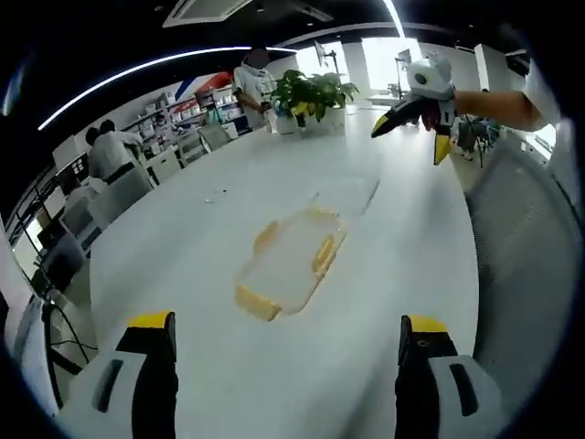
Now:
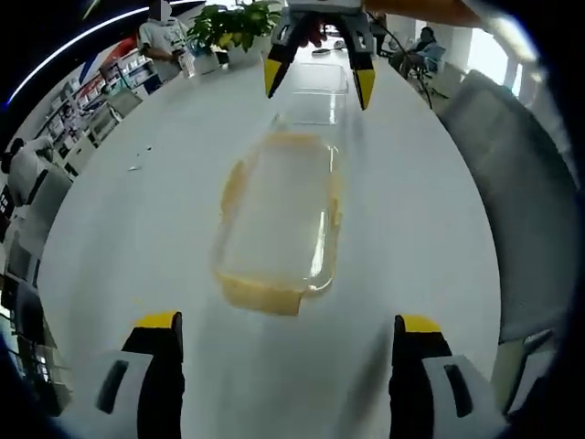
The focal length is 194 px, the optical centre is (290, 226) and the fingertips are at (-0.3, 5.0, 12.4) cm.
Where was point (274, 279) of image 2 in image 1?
[268, 297]
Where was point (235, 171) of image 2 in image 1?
[270, 226]
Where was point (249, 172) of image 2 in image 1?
[282, 229]
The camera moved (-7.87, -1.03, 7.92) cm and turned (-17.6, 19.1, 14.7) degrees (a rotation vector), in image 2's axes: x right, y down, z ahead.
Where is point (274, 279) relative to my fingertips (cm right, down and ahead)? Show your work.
Same point in image 1: (268, 297)
Lens distortion: small
Without the rotation = (268, 297) rotated by (17.6, -19.1, -14.7) degrees = (214, 249)
Disparity in x = 214 - 274 = -60 px
Pixels from centre = 214 - 290 = -76 px
Depth = (focal length * move right - pixels from centre * move ahead) / disparity = (194 * (-7.87) - (-76) * 7.92) / (-60) = (-1526.78 - (-601.92)) / (-60) = -924.86 / (-60) = 15.4 cm
Right of the camera: about -1.3 cm
Down from the camera: about 4.4 cm
From the fingertips = (right, down, depth) - fingertips = (-1.3, 4.4, 15.4) - (-0.3, 5.0, 12.4) = (-1.0, -0.6, 3.0) cm
Would the fingertips close on that exact spot? no
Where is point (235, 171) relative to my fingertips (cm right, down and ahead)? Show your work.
Same point in image 1: (270, 226)
Lens distortion: too large to triangulate
Estimated depth: about 22.2 cm
Right of the camera: about -6.7 cm
Down from the camera: about -6.6 cm
From the fingertips = (right, down, depth) - fingertips = (-6.7, -6.6, 22.2) - (-0.3, 5.0, 12.4) = (-6.4, -11.6, 9.8) cm
Would the fingertips close on that exact spot? no
